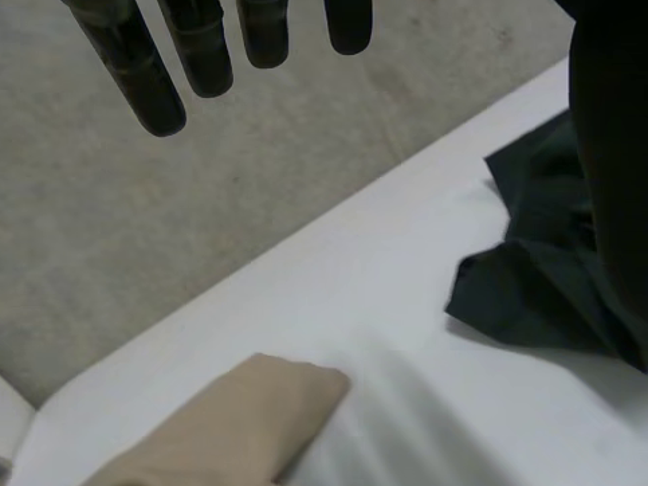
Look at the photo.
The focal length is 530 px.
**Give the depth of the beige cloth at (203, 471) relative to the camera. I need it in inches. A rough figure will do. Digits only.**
12

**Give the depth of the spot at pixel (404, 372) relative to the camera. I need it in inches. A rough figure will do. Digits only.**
13

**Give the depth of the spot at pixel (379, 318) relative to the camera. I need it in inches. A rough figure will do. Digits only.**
16

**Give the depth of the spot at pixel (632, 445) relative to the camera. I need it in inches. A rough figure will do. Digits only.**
8

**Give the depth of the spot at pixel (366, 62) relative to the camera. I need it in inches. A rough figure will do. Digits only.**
27

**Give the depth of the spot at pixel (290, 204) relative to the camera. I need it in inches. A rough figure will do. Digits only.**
28

